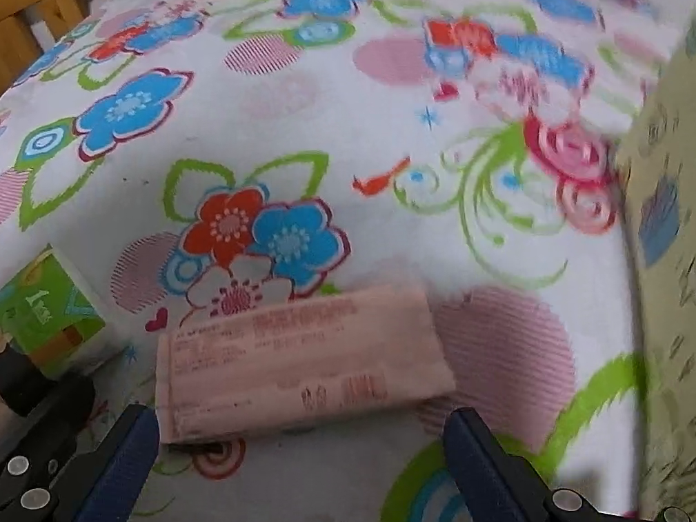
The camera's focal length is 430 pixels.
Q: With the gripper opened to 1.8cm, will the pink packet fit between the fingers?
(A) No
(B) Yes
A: A
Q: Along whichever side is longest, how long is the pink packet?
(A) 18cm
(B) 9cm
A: B
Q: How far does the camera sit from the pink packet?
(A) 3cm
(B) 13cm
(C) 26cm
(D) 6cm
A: B
